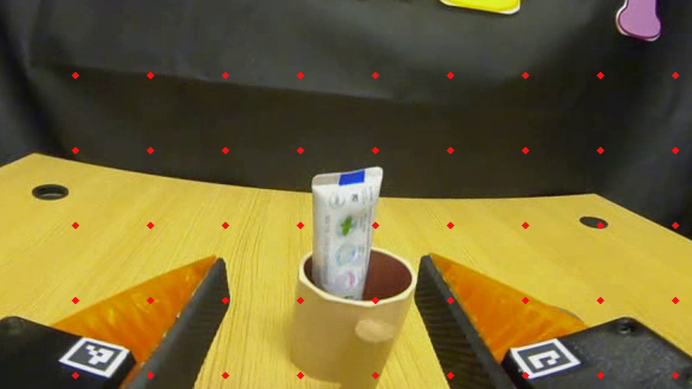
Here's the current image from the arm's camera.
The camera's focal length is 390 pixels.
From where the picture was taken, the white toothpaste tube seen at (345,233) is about 20 cm away.
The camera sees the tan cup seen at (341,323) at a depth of 20 cm.
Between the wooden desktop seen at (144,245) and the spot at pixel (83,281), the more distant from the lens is the wooden desktop seen at (144,245).
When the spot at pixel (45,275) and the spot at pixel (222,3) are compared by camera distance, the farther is the spot at pixel (222,3).
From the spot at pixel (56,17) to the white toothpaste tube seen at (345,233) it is 58 cm.
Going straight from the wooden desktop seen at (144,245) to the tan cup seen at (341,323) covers 25 cm.
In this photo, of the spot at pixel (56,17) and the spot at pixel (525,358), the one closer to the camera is the spot at pixel (525,358).
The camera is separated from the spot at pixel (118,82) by 46 cm.
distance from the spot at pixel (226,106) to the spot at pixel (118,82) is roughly 17 cm
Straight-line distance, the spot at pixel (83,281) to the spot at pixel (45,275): 4 cm.
